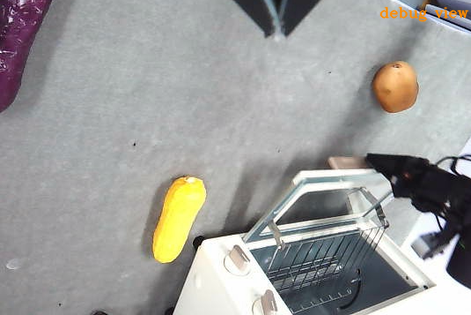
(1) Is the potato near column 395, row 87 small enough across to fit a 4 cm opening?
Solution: no
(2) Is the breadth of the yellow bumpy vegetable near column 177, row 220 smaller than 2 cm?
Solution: no
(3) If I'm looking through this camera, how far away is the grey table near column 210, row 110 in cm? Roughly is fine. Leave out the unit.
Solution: 47
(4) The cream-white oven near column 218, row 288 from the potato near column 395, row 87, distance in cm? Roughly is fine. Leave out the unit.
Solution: 36
